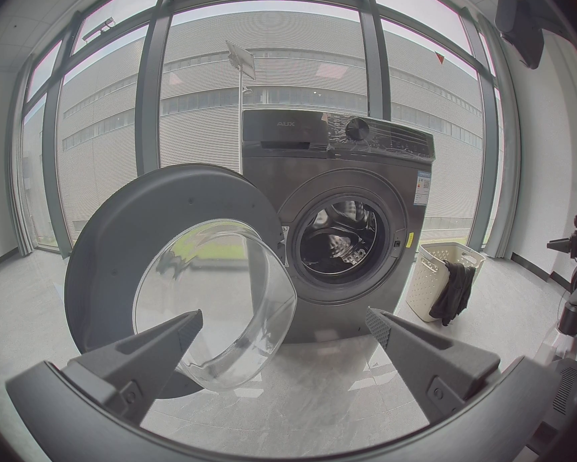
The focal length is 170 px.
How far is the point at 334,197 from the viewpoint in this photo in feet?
1.510

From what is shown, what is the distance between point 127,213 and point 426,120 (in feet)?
5.477

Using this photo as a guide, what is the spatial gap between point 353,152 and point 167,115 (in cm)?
119.2

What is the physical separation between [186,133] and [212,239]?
3.427 ft

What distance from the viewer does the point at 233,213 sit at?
0.930 feet

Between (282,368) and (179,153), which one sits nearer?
(282,368)

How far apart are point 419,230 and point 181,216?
2.212 feet

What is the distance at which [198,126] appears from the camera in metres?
0.901

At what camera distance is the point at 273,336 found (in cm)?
32.3

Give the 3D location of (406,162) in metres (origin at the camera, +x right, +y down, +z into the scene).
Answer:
(0.348, -0.196, 0.434)

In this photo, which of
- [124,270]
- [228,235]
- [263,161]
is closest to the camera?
[124,270]

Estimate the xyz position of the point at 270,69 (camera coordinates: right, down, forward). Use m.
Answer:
(-0.102, -0.996, 0.815)

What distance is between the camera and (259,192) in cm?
33.1

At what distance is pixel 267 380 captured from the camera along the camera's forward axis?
0.510m

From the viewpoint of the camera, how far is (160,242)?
183 mm

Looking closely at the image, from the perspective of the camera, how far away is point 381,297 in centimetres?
60.6

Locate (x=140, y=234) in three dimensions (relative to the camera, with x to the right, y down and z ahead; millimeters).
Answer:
(-167, 5, 158)

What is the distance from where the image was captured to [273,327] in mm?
339

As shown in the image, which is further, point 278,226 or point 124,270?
point 278,226

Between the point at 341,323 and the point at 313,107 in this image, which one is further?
the point at 313,107

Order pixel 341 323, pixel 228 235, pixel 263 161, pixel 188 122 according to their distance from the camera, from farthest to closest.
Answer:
1. pixel 188 122
2. pixel 341 323
3. pixel 263 161
4. pixel 228 235

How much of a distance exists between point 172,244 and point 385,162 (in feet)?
1.717

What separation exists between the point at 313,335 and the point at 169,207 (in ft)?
2.259
